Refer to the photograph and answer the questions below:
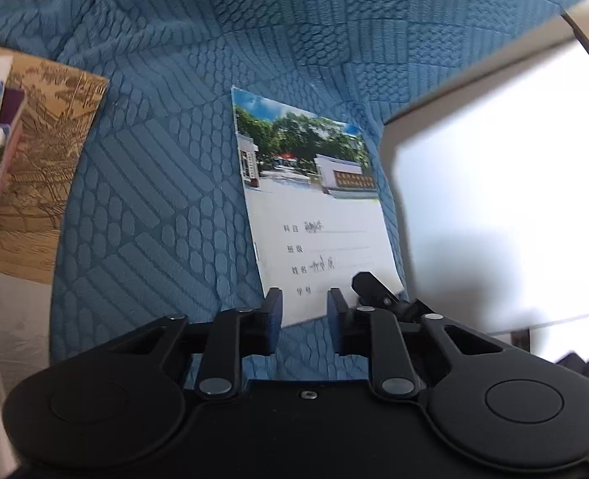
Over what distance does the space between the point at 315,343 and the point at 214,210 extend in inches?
5.08

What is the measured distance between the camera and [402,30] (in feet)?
0.84

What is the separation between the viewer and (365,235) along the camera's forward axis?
0.32 metres

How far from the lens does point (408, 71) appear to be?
31.3 centimetres

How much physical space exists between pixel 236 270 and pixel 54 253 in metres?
0.12

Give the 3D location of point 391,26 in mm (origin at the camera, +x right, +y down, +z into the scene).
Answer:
(98, -219, 254)

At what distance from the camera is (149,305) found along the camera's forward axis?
0.17m

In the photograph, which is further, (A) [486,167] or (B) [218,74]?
(A) [486,167]

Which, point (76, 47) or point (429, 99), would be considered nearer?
point (76, 47)

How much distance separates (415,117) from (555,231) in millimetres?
287

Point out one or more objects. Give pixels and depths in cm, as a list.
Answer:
- thin notebook (309, 215): 27.1 cm
- blue textured seat cover (163, 165): 19.1 cm
- white panel (517, 208): 32.3 cm

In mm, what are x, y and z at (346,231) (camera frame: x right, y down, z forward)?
(51, -7, 299)

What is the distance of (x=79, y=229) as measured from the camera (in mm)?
145

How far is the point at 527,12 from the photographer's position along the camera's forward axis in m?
0.20

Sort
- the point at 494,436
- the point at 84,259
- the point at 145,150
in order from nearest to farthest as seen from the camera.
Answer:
the point at 494,436, the point at 84,259, the point at 145,150

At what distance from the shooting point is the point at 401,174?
0.47 meters

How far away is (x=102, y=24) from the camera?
0.545 feet

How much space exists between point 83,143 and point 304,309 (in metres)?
0.20
